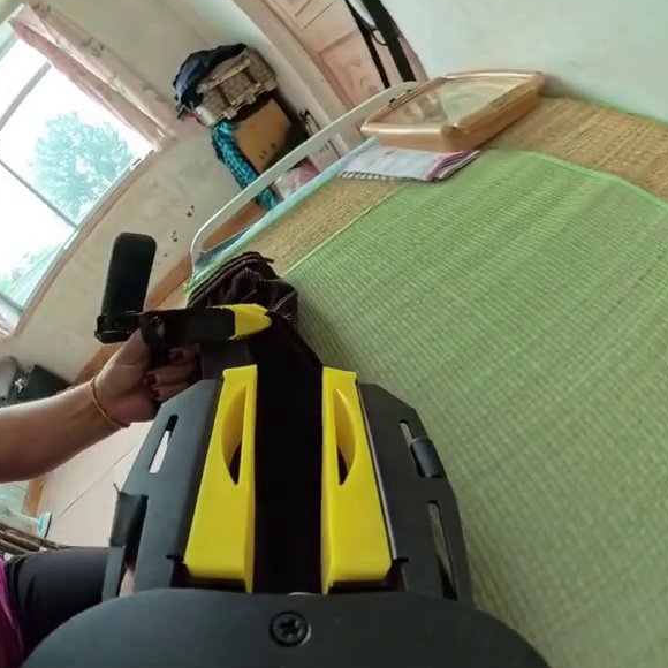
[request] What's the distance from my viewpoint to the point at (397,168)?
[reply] 766 mm.
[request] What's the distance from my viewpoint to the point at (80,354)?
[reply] 3567 mm.
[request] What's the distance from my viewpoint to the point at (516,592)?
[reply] 204 mm.
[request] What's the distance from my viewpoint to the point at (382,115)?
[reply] 936 mm.
